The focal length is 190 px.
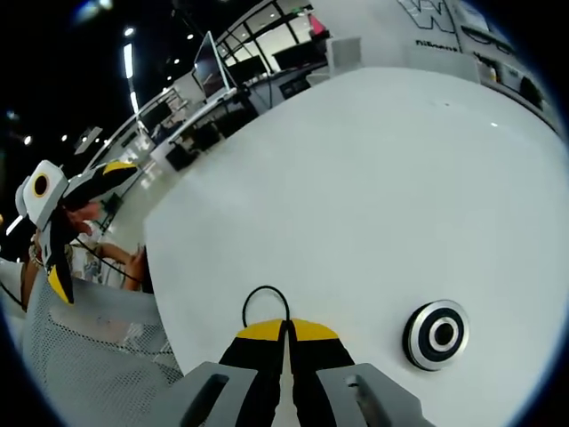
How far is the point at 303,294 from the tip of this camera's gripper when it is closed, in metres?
0.017

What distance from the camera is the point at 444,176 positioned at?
0.139 meters

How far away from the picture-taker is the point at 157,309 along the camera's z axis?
0.639 feet

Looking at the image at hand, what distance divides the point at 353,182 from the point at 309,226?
67mm

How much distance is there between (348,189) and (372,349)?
146 mm

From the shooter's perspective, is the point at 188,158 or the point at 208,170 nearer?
the point at 208,170

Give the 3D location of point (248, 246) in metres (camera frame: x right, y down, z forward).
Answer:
(-0.038, 0.019, 0.183)

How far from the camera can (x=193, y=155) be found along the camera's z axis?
3.260 metres

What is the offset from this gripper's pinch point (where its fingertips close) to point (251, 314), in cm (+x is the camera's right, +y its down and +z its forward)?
(-3.2, 0.8, 1.2)

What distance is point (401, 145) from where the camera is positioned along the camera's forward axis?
0.190 m

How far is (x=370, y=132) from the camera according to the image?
0.753ft

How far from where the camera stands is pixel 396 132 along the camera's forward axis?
21.0 centimetres

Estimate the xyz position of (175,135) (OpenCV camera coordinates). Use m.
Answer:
(-0.318, -0.263, 0.423)

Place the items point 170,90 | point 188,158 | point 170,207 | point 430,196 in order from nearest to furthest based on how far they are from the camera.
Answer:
point 430,196
point 170,207
point 188,158
point 170,90

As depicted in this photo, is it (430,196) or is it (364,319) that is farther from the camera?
(430,196)

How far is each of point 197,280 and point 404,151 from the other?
0.926 ft

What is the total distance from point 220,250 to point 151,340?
145 millimetres

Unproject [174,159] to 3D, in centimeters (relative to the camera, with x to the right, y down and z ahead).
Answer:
(-223.5, -135.4, 309.7)

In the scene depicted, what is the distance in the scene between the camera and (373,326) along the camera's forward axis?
99 millimetres

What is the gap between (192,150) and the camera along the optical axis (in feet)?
10.961

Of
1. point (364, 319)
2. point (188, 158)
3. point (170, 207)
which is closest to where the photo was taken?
point (364, 319)

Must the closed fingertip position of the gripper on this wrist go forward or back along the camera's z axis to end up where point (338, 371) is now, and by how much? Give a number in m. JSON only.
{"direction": "back", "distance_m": 0.076}

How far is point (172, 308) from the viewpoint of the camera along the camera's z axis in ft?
0.561

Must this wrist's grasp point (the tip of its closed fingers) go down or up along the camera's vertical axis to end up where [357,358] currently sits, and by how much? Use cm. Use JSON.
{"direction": "down", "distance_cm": 2.0}

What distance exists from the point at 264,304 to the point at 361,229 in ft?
0.326

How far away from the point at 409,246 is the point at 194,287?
0.207 m

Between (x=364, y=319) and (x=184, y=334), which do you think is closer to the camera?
(x=364, y=319)
